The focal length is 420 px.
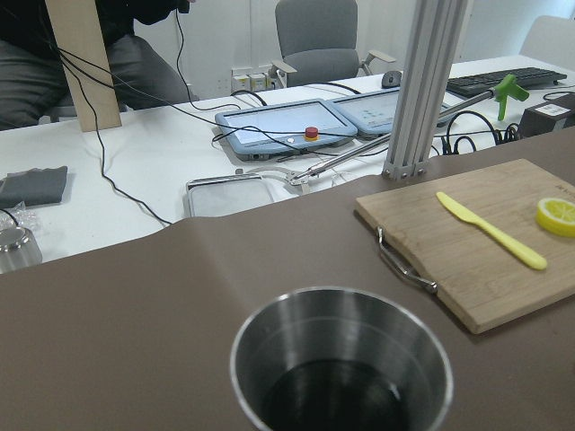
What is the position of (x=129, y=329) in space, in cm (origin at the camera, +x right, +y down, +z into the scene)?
(-15.6, 11.1, 41.3)

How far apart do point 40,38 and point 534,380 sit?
4.404 ft

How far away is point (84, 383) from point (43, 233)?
0.414 m

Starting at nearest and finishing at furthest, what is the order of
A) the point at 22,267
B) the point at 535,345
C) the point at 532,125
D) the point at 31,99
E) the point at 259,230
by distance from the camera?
the point at 535,345 < the point at 259,230 < the point at 22,267 < the point at 532,125 < the point at 31,99

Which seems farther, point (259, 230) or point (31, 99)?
point (31, 99)

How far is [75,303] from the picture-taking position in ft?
1.438

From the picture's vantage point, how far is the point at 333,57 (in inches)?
80.81

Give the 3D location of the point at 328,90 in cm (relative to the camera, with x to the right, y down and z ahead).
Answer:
(12.0, -38.1, 124.6)

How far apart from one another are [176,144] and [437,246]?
66.6cm

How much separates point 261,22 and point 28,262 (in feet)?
6.929

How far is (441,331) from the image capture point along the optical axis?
422 millimetres

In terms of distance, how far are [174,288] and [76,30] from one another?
0.717m

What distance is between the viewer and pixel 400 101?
592 millimetres

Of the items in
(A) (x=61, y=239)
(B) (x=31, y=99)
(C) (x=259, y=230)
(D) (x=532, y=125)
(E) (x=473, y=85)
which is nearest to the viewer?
(C) (x=259, y=230)

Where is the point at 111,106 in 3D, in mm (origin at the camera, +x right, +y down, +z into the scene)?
(-419, -266, 994)

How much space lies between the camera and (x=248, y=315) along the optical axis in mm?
432

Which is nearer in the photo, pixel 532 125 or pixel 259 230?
pixel 259 230

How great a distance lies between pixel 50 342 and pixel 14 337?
3.8 centimetres

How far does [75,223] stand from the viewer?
2.352ft

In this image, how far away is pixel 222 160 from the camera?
35.66 inches

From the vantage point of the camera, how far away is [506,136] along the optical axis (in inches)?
35.84

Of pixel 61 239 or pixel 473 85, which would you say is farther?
pixel 473 85

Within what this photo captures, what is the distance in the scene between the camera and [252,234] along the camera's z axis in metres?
0.536
